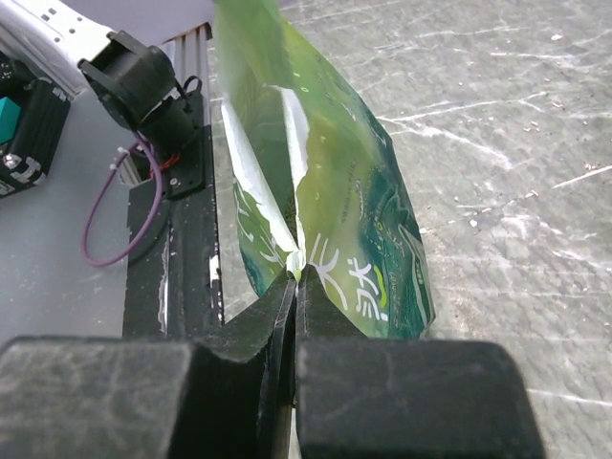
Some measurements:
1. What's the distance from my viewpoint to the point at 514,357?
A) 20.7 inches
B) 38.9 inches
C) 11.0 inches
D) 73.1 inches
C
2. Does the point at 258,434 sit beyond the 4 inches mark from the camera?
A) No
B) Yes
A
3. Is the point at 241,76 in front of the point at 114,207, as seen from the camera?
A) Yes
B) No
A
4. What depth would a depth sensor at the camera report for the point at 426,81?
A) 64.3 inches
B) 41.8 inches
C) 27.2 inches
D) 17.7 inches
D
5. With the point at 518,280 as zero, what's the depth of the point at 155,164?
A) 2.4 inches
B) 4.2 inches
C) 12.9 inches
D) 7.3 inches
D
